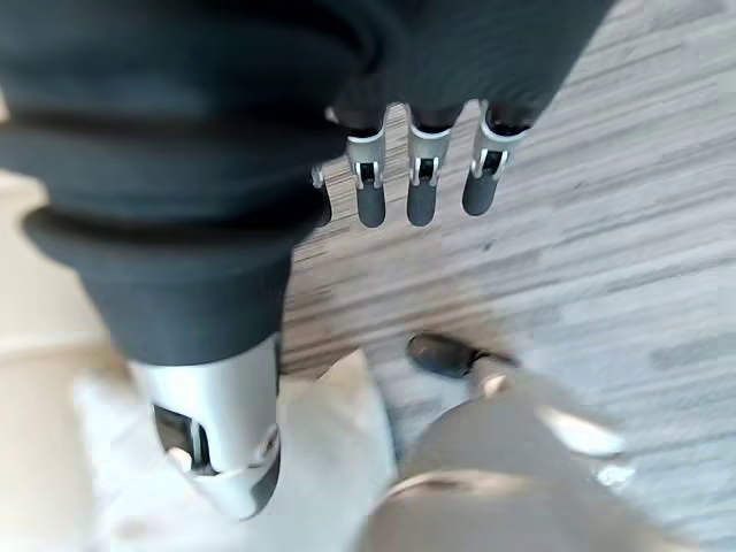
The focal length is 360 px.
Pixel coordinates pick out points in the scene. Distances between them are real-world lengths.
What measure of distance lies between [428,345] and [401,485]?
0.417m

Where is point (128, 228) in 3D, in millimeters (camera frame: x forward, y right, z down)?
(55, -34, -10)

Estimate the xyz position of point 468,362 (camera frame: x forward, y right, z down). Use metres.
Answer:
(0.567, 0.182, 0.108)

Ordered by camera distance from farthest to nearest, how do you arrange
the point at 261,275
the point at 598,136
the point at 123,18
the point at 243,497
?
the point at 598,136 → the point at 243,497 → the point at 261,275 → the point at 123,18

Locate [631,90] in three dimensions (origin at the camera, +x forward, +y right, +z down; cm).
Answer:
(59.7, 46.2, -33.7)

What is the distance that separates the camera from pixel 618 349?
541 mm

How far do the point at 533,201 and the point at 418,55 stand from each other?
0.628 metres

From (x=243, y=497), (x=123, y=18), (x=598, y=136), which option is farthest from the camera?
(x=598, y=136)

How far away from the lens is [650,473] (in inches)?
19.75

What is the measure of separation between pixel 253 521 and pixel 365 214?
1.050 ft

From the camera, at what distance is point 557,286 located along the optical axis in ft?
1.893

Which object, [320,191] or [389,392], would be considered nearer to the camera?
[320,191]

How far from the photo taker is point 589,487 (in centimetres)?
17.0

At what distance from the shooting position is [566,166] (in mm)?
604

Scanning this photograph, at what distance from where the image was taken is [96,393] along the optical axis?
34.4 cm

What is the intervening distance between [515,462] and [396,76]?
0.626 feet

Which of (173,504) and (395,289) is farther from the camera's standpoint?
(395,289)

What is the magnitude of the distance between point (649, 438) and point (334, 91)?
0.662 metres

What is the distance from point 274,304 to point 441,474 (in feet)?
0.488

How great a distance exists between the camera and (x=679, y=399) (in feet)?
1.675

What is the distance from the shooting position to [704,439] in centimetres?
49.3

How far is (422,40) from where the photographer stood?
0.205ft
